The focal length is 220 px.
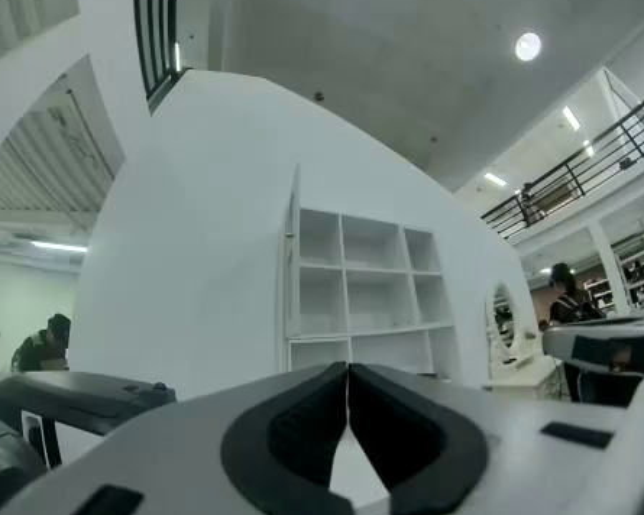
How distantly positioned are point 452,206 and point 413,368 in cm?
172.0

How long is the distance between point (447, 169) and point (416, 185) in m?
5.000

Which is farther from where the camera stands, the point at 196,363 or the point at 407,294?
the point at 407,294

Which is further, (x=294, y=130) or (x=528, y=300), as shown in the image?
(x=528, y=300)

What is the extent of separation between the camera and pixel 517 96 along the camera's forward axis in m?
3.246

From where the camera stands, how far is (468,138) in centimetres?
475.5

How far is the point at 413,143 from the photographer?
5312 millimetres

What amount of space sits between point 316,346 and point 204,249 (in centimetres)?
80.1

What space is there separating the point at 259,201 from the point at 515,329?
2.512m

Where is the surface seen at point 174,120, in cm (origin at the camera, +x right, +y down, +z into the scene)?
(-118.2, -105.8, 140.0)

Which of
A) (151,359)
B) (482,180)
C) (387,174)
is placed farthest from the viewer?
(482,180)

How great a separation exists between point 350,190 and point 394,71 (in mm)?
4220

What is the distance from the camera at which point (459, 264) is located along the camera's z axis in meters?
1.753

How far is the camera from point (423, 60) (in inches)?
131.21

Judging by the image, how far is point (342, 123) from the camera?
198.4 cm

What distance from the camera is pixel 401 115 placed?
458.8 cm

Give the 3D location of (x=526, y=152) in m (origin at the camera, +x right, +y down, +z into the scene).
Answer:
(5.901, -3.123, 4.438)

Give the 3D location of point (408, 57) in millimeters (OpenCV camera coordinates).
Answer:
(1691, -4185, 3335)

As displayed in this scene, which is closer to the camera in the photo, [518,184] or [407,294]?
[407,294]

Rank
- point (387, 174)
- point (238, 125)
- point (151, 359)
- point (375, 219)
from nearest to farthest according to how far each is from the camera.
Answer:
point (151, 359), point (375, 219), point (238, 125), point (387, 174)

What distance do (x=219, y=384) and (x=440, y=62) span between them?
611.8 cm

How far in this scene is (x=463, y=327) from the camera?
4.935 feet

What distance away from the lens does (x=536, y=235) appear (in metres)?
3.368
